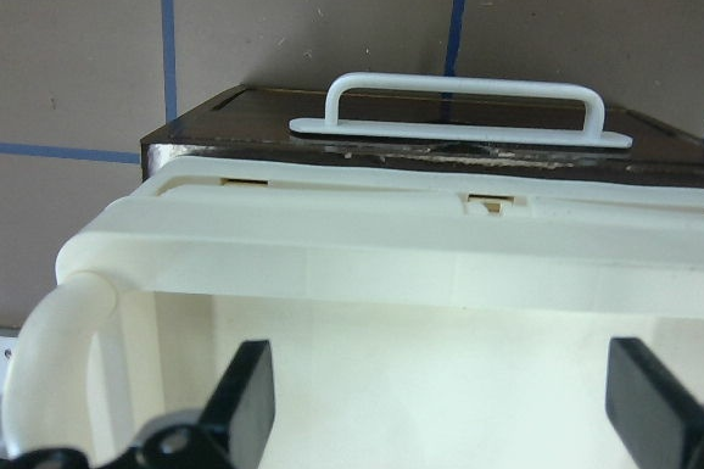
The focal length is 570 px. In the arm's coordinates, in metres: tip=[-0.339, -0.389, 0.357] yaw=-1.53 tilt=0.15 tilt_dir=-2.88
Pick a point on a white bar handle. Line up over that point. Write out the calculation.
White bar handle: pixel (591, 134)
Spot straight below the gripper: (429, 265)
Error right in the image ≈ 0.106 m
Error up in the image ≈ 0.012 m
Image right, in the arm's axes = (cos(yaw), sin(yaw)) = (cos(-1.53), sin(-1.53)) = (0.041, -0.999)
Image up, in the arm's axes = (-sin(yaw), cos(yaw)) = (0.999, 0.041)
Move = error right * image right + error up * image up = 0.106 * (0.041, -0.999) + 0.012 * (0.999, 0.041) = (0.016, -0.105) m
Goal = tip + move = (-0.339, -0.389) + (0.016, -0.105) = (-0.323, -0.494) m
Distance to move = sqrt(0.016^2 + (-0.105)^2) = 0.106 m
Lined up before moving (within 0.02 m)? 0.106 >= 0.02, so no
